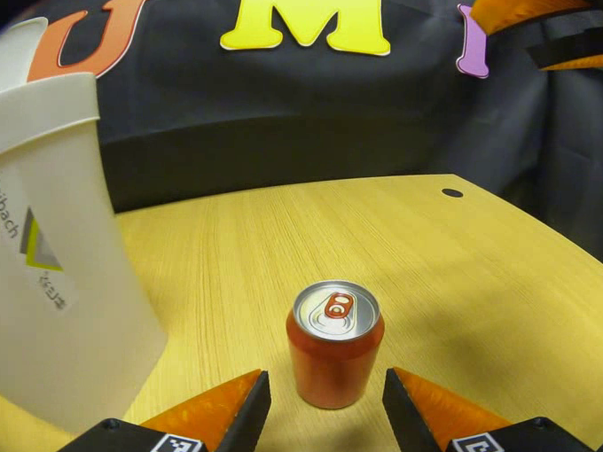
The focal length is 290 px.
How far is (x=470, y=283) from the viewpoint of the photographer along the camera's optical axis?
300 millimetres

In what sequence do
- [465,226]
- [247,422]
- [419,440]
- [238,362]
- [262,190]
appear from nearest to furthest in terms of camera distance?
[419,440]
[247,422]
[238,362]
[465,226]
[262,190]

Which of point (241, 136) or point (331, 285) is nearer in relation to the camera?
point (331, 285)

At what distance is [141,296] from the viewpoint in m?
0.22

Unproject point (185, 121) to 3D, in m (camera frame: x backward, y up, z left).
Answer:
(-0.445, 0.214, 0.207)

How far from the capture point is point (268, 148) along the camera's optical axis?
1.749 feet

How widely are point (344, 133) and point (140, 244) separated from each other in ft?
1.49

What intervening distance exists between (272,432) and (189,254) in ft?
0.98

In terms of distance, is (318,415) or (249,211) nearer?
(318,415)

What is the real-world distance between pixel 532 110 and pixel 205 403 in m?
1.04

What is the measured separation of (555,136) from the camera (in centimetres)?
57.2

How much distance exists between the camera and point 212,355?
23.2 centimetres

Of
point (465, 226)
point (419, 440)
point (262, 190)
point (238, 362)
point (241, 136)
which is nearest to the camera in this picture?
point (419, 440)

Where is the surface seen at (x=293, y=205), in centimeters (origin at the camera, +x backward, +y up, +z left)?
(-51.5, 4.3, 1.6)

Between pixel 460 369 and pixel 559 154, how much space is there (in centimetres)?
85.6

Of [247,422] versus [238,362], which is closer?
[247,422]

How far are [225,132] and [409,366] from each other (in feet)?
1.62

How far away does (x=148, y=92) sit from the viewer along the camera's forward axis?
0.39 metres

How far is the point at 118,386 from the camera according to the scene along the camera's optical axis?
0.539 feet

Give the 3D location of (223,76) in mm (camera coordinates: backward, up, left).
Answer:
(-422, 301, 141)

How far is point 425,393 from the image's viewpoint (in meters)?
0.10

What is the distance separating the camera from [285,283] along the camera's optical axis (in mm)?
325

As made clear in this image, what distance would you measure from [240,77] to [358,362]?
1.661 ft
